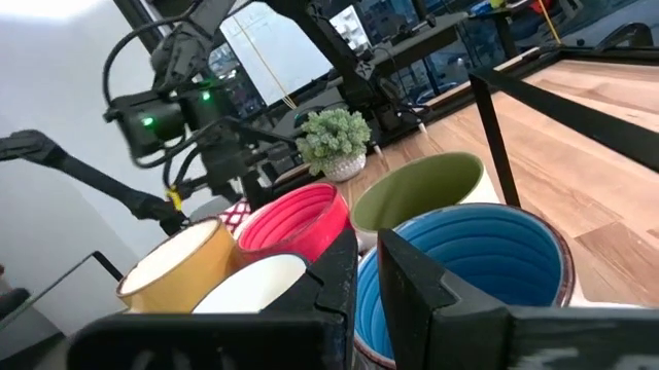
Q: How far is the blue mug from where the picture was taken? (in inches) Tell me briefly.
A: Estimated at 5.9in.
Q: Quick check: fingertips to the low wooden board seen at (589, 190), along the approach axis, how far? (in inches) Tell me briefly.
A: About 8.5in.
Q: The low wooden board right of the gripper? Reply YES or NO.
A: YES
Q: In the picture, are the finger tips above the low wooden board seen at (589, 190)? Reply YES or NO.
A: NO.
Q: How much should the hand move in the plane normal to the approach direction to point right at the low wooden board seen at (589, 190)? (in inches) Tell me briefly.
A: Go 9.6in right and 2.6in down.
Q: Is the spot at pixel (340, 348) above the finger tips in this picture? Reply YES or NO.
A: NO.
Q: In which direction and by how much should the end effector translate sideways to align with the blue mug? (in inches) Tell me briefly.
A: For the blue mug: 2.3in right.
